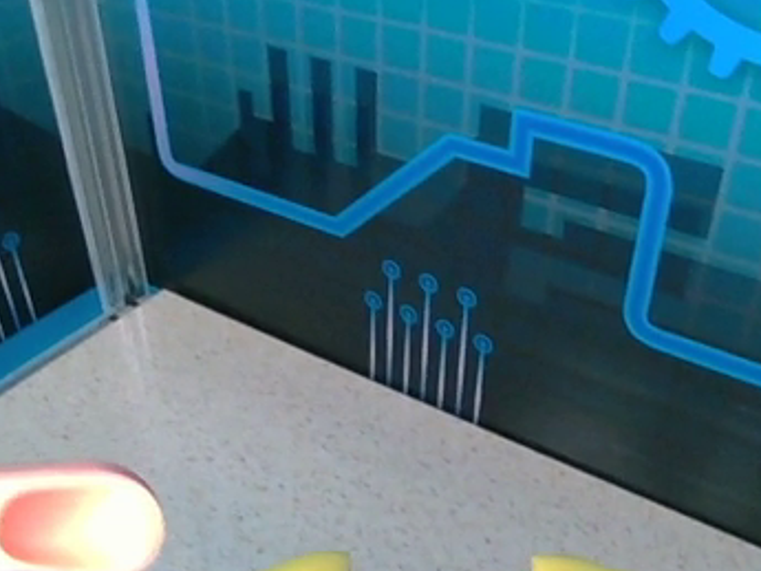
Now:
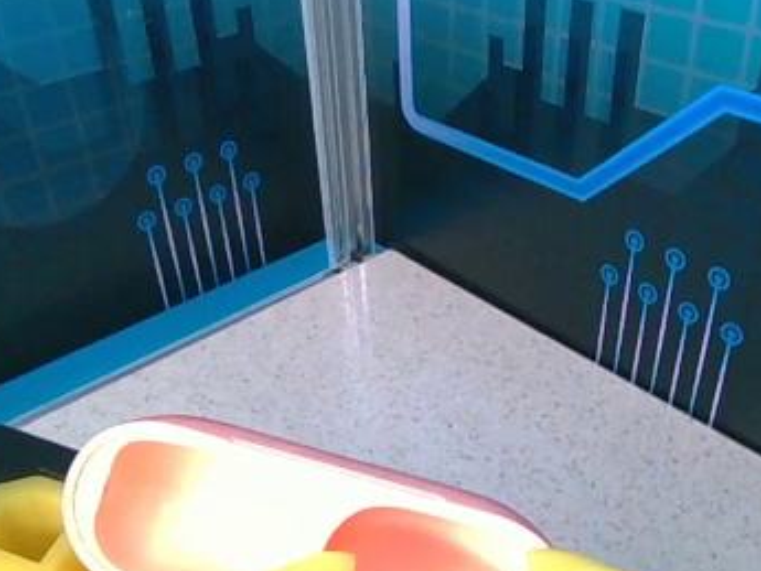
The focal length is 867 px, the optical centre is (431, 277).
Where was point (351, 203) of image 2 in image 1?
[119, 250]
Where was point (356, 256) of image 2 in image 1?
[130, 300]
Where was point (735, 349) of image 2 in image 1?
[488, 356]
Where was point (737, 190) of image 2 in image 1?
[473, 222]
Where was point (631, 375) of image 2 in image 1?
[403, 387]
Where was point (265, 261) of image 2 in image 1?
[36, 316]
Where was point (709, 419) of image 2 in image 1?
[473, 418]
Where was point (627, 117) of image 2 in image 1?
[372, 162]
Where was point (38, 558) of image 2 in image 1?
moved
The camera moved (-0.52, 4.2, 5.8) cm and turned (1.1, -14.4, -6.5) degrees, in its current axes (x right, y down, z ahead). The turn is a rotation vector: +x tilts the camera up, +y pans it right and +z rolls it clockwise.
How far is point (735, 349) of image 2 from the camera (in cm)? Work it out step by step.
Match in image 1: (488, 356)
Lens distortion: small
Corrected for the turn = (488, 356) rotated by (-1.1, 14.4, 6.5) degrees = (704, 396)
Parallax in y = 396 - 349 = 47 px
Pixels from centre = 396 - 277 = 119 px
Depth = (focal length * move down - pixels from centre * move ahead) / parallax = (867 * 4.2 - 119 * 5.8) / 47 = (3641.4 - 690.2) / 47 = 2951.2 / 47 = 62.8 cm
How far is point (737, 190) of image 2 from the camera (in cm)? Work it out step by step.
Match in image 1: (473, 222)
Lens distortion: small
Corrected for the turn = (473, 222) rotated by (-1.1, 14.4, 6.5) degrees = (704, 255)
Parallax in y = 255 - 190 = 65 px
Pixels from centre = 255 - 277 = -22 px
Depth = (focal length * move down - pixels from centre * move ahead) / parallax = (867 * 4.2 - (-22) * 5.8) / 65 = (3641.4 - (-127.6)) / 65 = 3769 / 65 = 58.0 cm
